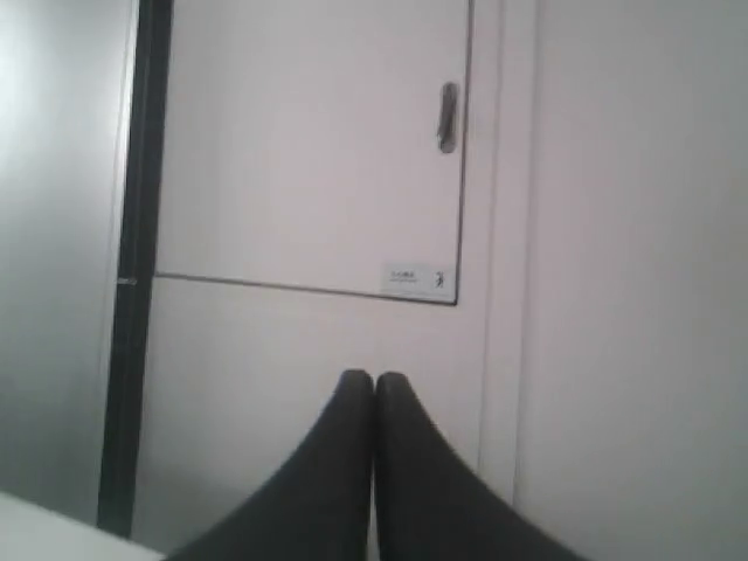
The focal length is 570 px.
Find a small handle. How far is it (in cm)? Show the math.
Pixel: (450, 92)
Endpoints: (446, 153), (448, 82)
Size in the image = sqrt((448 - 446)**2 + (153 - 82)**2) = 71 px
Actual size ~ 14.4 cm
Depth = focal length * actual size / size in the image = 570 * 14.4 / 71 = 115.6 cm
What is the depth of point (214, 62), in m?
1.44
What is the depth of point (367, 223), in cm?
125.8
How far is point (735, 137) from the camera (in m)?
1.01
